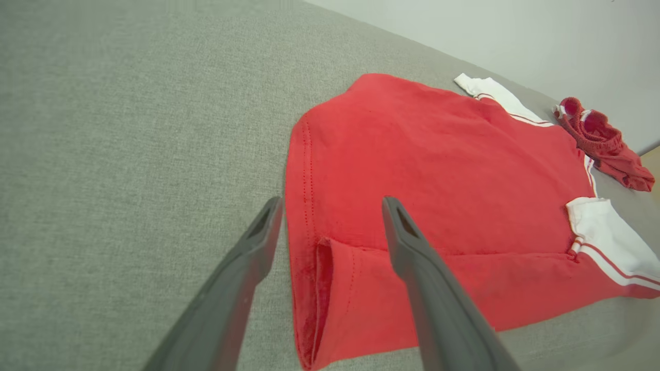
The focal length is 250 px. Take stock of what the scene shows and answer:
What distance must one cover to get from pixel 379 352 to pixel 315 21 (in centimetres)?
34.1

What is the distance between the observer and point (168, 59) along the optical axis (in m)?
0.192

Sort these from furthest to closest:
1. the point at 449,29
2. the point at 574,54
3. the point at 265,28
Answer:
1. the point at 574,54
2. the point at 449,29
3. the point at 265,28

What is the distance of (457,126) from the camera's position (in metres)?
0.261

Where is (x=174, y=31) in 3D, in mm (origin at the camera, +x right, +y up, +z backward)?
(-133, 129, -213)

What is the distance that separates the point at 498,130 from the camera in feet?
0.931

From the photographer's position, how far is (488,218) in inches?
8.61

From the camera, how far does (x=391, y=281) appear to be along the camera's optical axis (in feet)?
0.464

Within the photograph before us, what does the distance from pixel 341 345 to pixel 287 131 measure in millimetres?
144

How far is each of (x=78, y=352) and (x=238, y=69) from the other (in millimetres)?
204

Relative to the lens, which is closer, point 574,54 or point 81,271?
point 81,271

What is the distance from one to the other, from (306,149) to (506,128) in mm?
266

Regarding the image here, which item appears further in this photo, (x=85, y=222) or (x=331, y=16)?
(x=331, y=16)

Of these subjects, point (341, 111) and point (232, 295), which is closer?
point (232, 295)

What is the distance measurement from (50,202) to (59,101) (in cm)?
7.1

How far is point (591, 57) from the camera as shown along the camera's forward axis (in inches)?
26.46

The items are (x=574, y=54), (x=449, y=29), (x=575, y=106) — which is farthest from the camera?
(x=574, y=54)

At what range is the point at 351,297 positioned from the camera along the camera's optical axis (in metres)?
0.131

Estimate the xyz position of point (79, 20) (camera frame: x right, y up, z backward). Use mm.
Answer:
(-203, 130, -192)

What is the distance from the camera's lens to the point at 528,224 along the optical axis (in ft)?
0.771

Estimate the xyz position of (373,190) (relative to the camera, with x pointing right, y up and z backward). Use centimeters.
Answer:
(3.4, -0.9, -18.9)

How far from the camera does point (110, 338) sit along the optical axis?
114 mm

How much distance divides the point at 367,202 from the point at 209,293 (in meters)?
0.134
